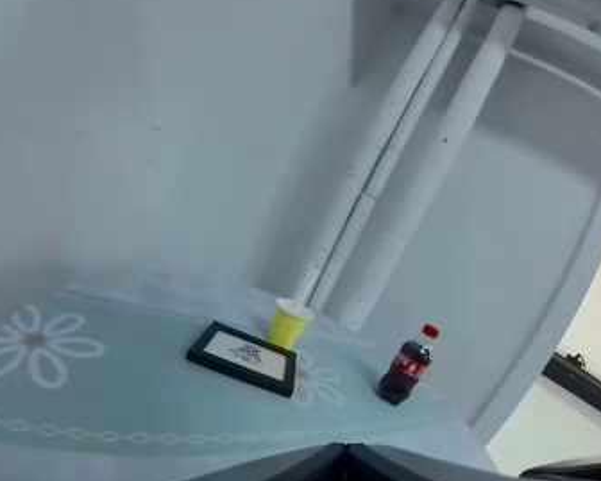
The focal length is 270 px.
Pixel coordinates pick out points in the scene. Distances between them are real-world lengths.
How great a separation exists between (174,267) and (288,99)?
0.629 m

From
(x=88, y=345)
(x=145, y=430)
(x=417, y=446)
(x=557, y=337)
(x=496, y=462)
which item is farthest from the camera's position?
(x=496, y=462)

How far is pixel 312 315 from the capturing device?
47.4 cm

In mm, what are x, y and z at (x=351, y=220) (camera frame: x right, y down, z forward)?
(148, -61, 801)

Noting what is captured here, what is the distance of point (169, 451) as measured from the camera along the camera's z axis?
18.3 centimetres

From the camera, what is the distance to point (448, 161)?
0.712 meters

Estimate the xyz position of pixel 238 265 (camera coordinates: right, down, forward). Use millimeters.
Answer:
(-226, 87, 993)

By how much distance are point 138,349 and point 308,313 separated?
28.2 centimetres

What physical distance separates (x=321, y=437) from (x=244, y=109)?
0.807 m

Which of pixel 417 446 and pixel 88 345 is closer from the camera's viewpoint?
pixel 88 345

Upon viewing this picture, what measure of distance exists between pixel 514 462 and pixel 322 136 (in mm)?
1738

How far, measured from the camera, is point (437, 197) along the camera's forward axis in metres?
0.879

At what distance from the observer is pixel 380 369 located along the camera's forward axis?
53.3 centimetres

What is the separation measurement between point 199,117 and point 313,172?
49.6 cm

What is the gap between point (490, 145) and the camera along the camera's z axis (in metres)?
0.829

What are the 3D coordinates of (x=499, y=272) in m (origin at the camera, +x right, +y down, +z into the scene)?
(0.655, 0.074, 0.755)

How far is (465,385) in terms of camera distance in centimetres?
73.3

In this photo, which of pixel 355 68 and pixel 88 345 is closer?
pixel 88 345

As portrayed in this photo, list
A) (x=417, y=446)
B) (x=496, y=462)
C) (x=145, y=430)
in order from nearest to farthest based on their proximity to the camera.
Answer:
(x=145, y=430)
(x=417, y=446)
(x=496, y=462)

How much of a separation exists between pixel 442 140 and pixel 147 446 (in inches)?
34.64

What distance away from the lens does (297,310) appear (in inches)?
18.51

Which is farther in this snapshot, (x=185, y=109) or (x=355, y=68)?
(x=355, y=68)

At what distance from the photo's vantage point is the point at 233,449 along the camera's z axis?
0.691 feet
